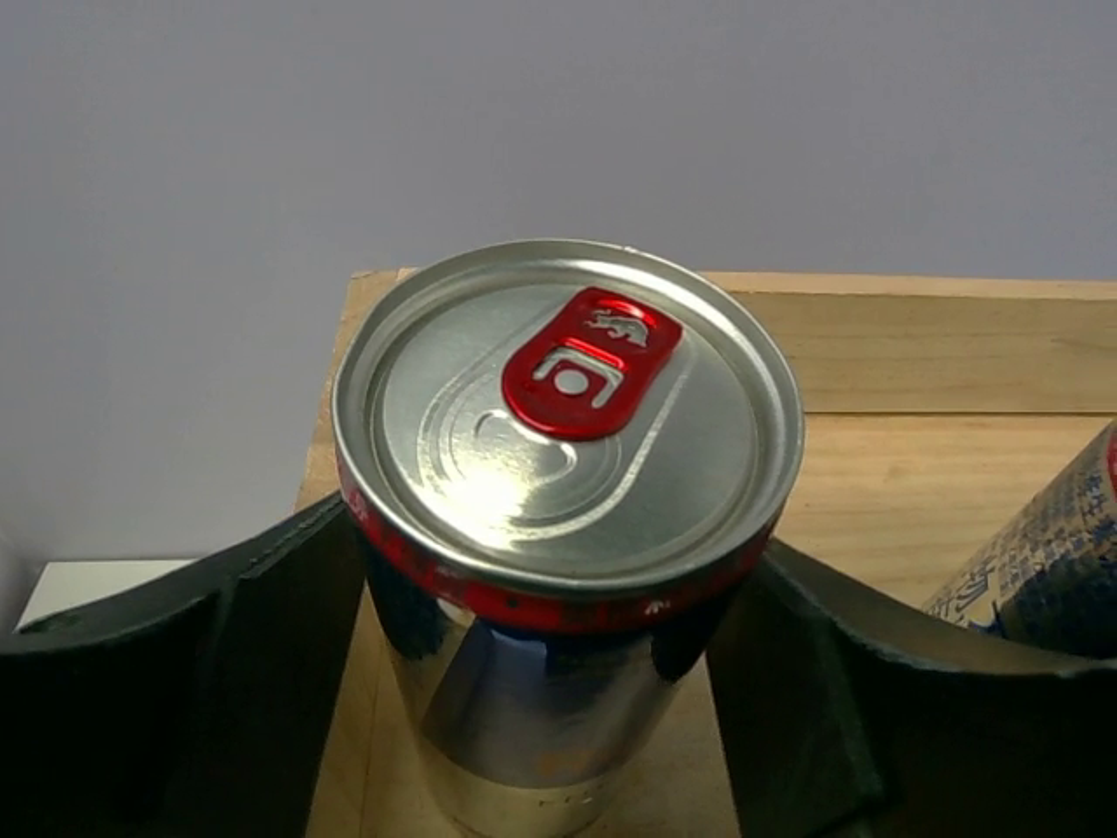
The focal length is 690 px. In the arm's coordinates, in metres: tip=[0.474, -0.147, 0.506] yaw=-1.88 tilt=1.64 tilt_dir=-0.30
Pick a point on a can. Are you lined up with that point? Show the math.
Can: pixel (568, 423)
Where the gripper would land if lowered vertically: (528, 504)
Offset right in the picture ≈ 0.002 m
Offset up in the picture ≈ -0.027 m (measured parallel to the ground, though from here the point appears above the landing spot)
Picture right, in the arm's axes = (cos(yaw), sin(yaw)) = (cos(-1.88), sin(-1.88)) = (-0.304, -0.953)
Picture up, in the arm's axes = (-sin(yaw), cos(yaw)) = (0.953, -0.304)
Move = offset right · picture right + offset up · picture up = 0.002 · (-0.304, -0.953) + (-0.027) · (0.953, -0.304) = (-0.026, 0.006) m
Target = tip + move = (0.474, -0.147) + (-0.026, 0.006) = (0.448, -0.141) m
Distance to move = √((-0.026)² + 0.006²) = 0.027 m
Lined up (within 0.02 m)? 0.027 ≥ 0.02, so no
